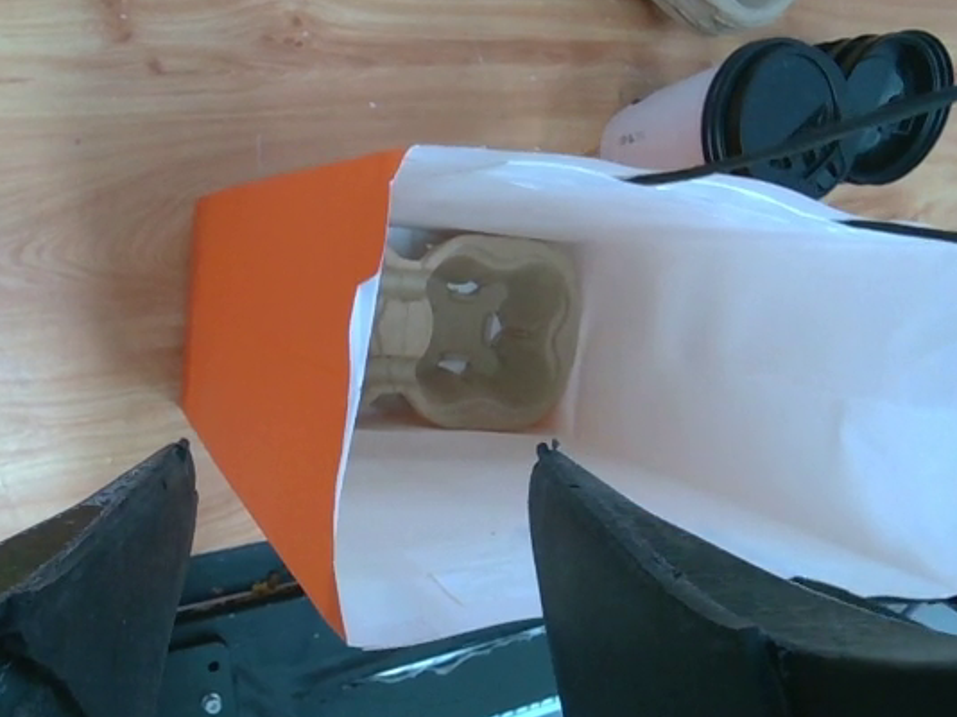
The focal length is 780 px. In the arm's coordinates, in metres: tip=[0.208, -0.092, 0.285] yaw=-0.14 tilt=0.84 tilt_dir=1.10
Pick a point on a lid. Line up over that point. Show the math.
Lid: at (775, 99)
Where the gripper would land: (186, 345)
Offset right in the image: about 0.274 m
Offset up in the image: about 0.126 m
Image right, in the arm's axes = (cos(yaw), sin(yaw)) = (cos(-0.14), sin(-0.14)) = (0.990, -0.140)
Image up, in the arm's axes = (-sin(yaw), cos(yaw)) = (0.140, 0.990)
Move = offset right * image right + offset up * image up = 0.274 * (0.990, -0.140) + 0.126 * (0.140, 0.990) = (0.289, 0.086) m
Goal = tip + move = (0.208, -0.092) + (0.289, 0.086) = (0.497, -0.006) m
Distance to move = sqrt(0.289^2 + 0.086^2) = 0.302 m
Lined up already (within 0.02 m)? 0.302 >= 0.02, so no
